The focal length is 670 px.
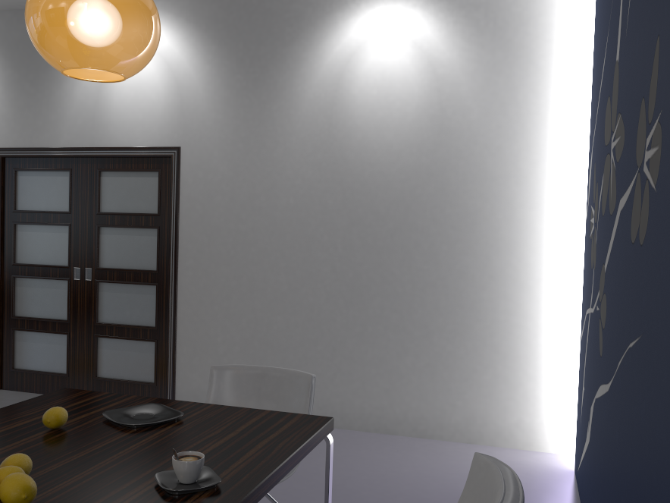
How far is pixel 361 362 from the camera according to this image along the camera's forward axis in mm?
4853

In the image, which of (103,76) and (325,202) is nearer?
(103,76)

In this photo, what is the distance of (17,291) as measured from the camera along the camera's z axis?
18.8 ft

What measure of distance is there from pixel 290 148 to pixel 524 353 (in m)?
2.21

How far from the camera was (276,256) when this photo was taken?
16.5 ft

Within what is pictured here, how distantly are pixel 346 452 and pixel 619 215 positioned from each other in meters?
2.56

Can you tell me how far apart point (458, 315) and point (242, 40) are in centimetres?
258

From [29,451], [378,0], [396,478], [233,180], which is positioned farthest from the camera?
[233,180]

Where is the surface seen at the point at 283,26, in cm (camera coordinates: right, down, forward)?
(-38, -165, 497)

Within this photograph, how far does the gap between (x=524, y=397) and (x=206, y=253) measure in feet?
8.40

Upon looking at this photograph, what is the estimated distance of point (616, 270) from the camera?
254cm

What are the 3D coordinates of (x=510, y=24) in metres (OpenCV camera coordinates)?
(1.18, -1.52, 4.52)

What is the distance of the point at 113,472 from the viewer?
1.78 metres

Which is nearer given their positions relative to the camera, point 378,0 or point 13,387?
point 378,0

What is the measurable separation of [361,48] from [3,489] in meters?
3.96

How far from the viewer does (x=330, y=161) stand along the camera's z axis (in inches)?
193

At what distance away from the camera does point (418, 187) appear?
15.5 ft

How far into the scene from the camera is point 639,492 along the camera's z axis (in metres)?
1.84

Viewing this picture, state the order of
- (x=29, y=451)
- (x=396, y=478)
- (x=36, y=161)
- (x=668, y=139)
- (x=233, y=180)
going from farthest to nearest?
(x=36, y=161), (x=233, y=180), (x=396, y=478), (x=29, y=451), (x=668, y=139)

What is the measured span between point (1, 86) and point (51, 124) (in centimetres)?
59

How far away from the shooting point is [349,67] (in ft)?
15.9

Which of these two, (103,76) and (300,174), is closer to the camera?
(103,76)

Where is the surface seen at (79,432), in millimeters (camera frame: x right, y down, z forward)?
(-803, 569, 2112)
